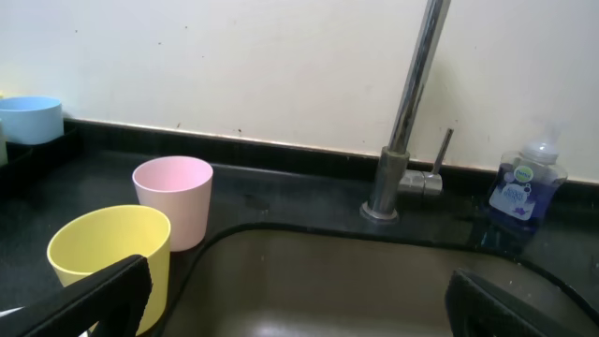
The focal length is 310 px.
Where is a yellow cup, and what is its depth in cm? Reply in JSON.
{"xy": [117, 232], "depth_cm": 25.5}
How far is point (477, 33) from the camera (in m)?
0.43
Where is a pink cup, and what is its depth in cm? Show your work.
Position in the image: (171, 178)
Edges: (173, 156), (173, 250)
Span in the image = 250 - 156 = 94 px
Actual span ≈ 10.3 cm
Distance = focal length × actual span / span in the image = 310 × 10.3 / 94 = 34.0 cm
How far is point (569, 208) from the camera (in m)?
0.52
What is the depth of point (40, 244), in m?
0.32
